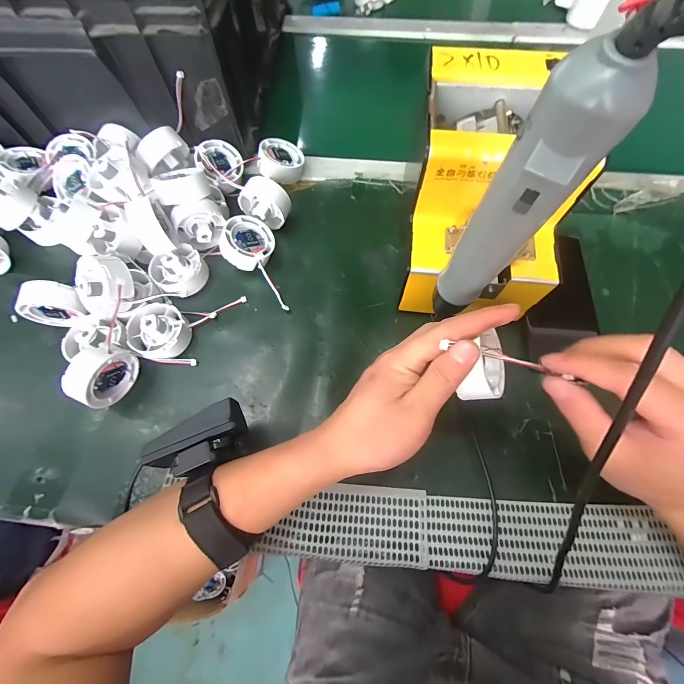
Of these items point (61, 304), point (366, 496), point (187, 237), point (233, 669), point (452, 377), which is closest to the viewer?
point (452, 377)

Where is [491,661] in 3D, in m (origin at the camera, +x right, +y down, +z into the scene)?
(0.164, 0.351, 0.362)

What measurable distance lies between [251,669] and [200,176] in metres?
1.19

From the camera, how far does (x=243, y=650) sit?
90.1 centimetres

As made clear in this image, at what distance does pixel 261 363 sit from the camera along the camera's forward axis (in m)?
0.33

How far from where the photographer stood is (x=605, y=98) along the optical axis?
0.10 m

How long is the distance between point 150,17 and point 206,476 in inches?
15.53

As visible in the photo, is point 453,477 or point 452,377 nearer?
point 452,377

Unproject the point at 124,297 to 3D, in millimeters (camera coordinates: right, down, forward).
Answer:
(-200, -41, 304)

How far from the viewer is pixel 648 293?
0.35 meters

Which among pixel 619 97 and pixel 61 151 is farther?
pixel 61 151

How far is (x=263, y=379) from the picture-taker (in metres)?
0.33

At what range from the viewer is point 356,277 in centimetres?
36.0

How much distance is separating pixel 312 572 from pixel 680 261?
582 mm

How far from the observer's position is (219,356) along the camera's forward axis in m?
0.34

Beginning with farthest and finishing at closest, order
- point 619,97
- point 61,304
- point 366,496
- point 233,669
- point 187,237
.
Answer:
point 233,669
point 187,237
point 61,304
point 366,496
point 619,97

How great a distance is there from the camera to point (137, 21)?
29.5 centimetres

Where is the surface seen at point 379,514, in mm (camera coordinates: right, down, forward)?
(32, 145, 276)

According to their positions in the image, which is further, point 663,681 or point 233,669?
point 233,669

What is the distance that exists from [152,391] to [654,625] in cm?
57.4

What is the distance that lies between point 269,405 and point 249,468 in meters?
0.09

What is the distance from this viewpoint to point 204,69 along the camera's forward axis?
0.34 metres

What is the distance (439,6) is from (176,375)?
0.99m
